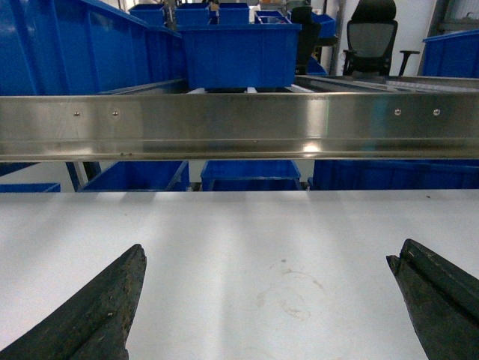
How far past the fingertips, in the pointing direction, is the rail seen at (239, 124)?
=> Around 362 mm
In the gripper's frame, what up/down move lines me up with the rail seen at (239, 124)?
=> Down by 79 mm
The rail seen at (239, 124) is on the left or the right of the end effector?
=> Left
